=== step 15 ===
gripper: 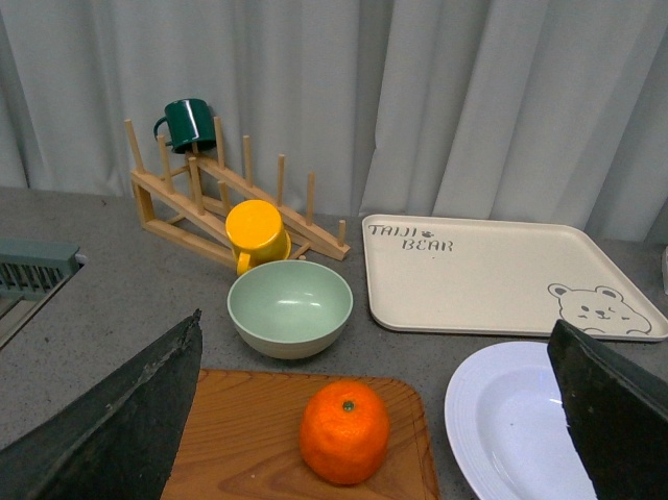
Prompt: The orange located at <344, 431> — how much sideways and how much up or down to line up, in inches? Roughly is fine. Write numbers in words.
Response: left zero inches; down eight inches

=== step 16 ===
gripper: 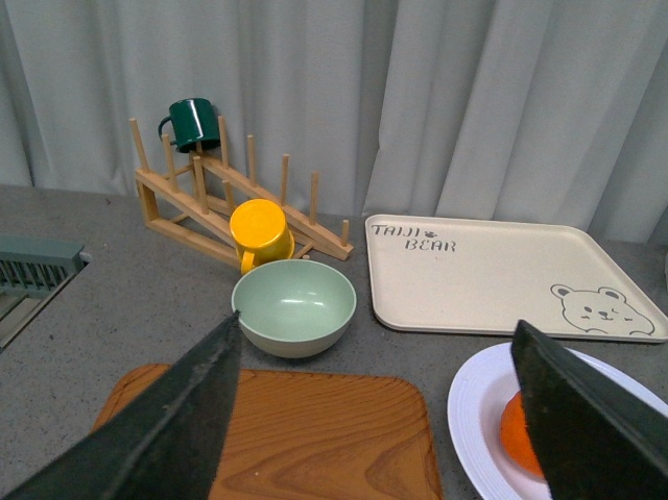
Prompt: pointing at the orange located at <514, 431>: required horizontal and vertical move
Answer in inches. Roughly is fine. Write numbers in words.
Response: right six inches; down nine inches

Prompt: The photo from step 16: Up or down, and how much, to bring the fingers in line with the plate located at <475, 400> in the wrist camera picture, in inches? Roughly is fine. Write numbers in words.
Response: down ten inches

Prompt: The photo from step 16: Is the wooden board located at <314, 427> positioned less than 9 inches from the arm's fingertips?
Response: no

